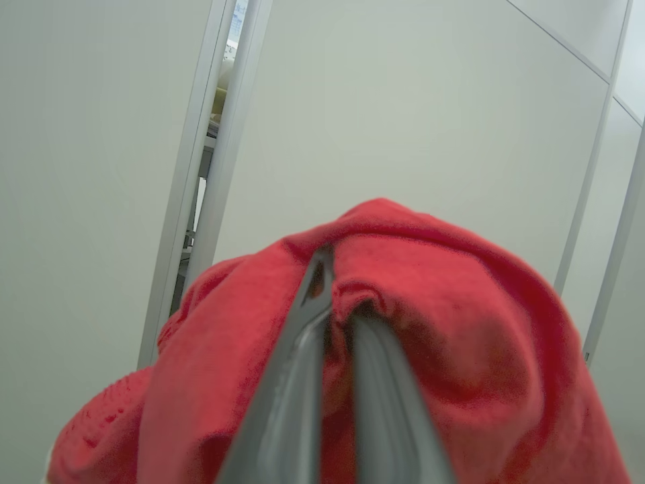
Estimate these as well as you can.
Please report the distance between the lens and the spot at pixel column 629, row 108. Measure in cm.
~94.5 centimetres
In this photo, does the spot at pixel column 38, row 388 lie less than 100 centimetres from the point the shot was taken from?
yes
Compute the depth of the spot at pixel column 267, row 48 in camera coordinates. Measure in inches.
~20.3 inches
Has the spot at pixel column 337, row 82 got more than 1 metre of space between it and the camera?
no
